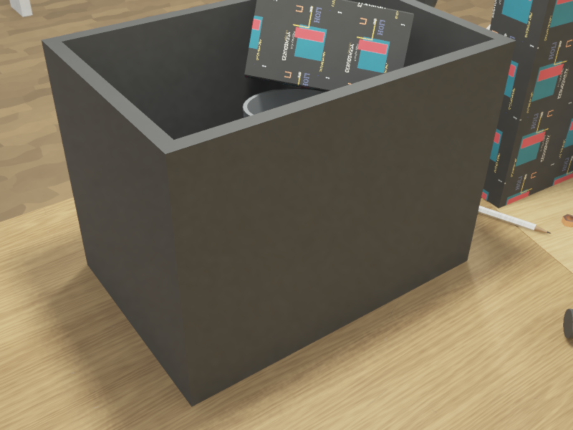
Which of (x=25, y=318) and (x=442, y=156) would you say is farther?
(x=25, y=318)

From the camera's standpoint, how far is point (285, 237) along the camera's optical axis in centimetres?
48.1

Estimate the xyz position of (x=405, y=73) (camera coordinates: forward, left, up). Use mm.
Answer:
(475, -82, 98)

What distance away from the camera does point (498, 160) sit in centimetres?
70.3

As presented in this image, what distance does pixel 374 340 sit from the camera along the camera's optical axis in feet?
1.87

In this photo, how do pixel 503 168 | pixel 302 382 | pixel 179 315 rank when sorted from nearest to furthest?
pixel 179 315 < pixel 302 382 < pixel 503 168

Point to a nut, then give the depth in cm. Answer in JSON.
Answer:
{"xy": [567, 220], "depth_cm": 69.9}

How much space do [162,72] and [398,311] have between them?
0.945 ft

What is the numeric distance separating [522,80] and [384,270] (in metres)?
0.23

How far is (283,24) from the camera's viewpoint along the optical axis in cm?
53.7

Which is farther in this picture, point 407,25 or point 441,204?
point 441,204

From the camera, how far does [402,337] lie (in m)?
0.57

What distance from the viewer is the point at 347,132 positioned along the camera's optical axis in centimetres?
46.5

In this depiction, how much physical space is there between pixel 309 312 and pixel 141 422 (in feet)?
0.50

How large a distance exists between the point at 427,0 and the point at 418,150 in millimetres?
432

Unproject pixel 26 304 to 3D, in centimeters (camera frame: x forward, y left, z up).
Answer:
(59.9, 22.7, -7.9)

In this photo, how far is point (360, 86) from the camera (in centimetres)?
45.8

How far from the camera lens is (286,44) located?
539 millimetres
